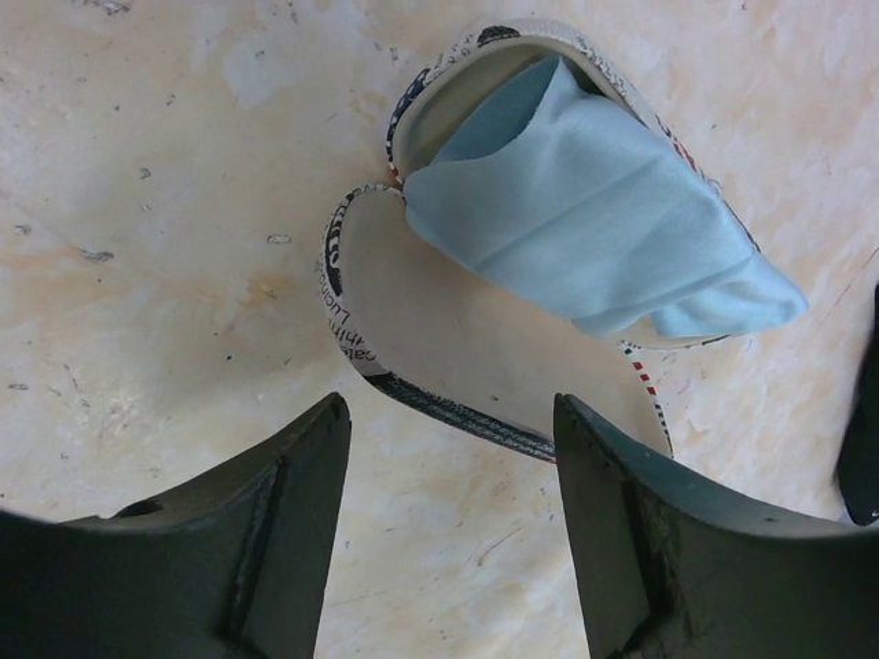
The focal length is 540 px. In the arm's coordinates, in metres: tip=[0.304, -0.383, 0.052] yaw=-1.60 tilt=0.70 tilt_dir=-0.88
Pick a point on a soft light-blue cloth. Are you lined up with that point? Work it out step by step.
Soft light-blue cloth: at (551, 195)
Where the gripper would land if it went straight down: (449, 399)
Error right in the picture ≈ 0.025 m
Error up in the picture ≈ 0.054 m
Picture right, in the arm's axes = (cos(yaw), sin(yaw)) = (cos(-1.60), sin(-1.60)) = (-0.029, -1.000)
Picture up, in the arm's axes = (-sin(yaw), cos(yaw)) = (1.000, -0.029)
Move = error right · picture right + error up · picture up = 0.025 · (-0.029, -1.000) + 0.054 · (1.000, -0.029) = (0.053, -0.027) m
New position = tip + move = (0.304, -0.383) + (0.053, -0.027) = (0.357, -0.410) m
Distance to move = √(0.053² + (-0.027)²) = 0.059 m
Lined up (within 0.02 m)? 0.059 ≥ 0.02, so no
